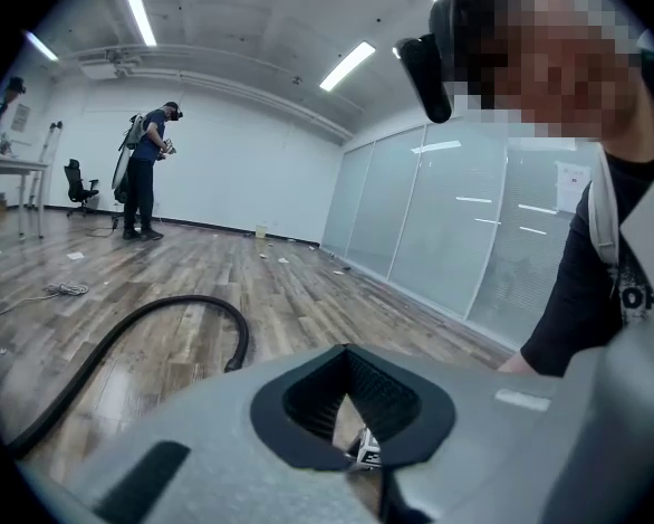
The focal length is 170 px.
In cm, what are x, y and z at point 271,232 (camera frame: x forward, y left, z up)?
(371.4, 124.1, 65.2)

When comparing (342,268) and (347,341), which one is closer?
(347,341)

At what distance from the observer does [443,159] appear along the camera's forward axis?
1.621 m

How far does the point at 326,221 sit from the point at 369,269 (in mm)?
1992

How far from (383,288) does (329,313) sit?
3.612ft

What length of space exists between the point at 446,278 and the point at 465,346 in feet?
2.695

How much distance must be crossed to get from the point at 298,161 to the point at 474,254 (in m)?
3.725

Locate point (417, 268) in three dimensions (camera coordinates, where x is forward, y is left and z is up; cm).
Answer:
(187.8, -109.8, -7.8)

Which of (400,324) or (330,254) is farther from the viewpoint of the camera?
(330,254)

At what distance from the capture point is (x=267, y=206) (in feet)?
11.478

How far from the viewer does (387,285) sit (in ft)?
7.058

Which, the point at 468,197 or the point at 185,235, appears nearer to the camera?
the point at 468,197

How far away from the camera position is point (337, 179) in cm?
384.6

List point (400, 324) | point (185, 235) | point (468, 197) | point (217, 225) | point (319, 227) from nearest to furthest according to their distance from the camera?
1. point (400, 324)
2. point (468, 197)
3. point (185, 235)
4. point (217, 225)
5. point (319, 227)

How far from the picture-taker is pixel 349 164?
3.456 meters

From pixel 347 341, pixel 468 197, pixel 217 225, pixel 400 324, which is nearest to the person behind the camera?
pixel 347 341

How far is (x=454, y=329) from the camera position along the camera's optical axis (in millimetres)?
1178

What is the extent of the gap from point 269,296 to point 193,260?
88.3cm

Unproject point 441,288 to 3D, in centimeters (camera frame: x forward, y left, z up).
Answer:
(159.0, -123.7, -28.9)

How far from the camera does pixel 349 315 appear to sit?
3.695 ft

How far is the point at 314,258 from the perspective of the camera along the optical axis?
2754 millimetres

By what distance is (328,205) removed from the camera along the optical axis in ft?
13.396

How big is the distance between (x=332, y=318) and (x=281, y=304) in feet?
1.097
